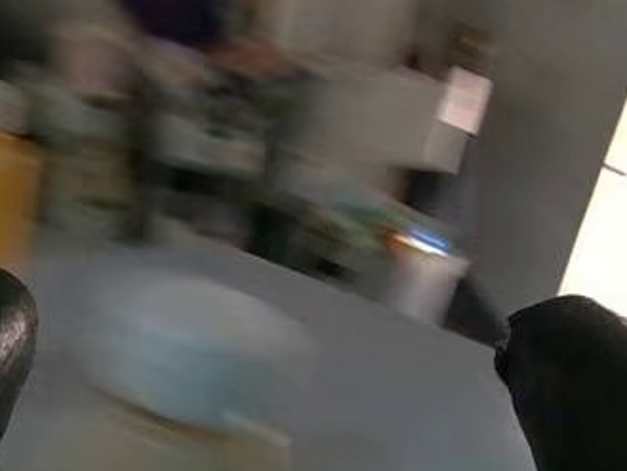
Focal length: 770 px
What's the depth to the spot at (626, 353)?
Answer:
0.084 meters
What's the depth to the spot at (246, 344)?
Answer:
0.160 meters
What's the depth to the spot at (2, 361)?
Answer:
0.082 meters
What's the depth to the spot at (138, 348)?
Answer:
0.156 meters
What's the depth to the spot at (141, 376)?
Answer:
0.156 meters
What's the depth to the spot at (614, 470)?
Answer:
0.082 meters
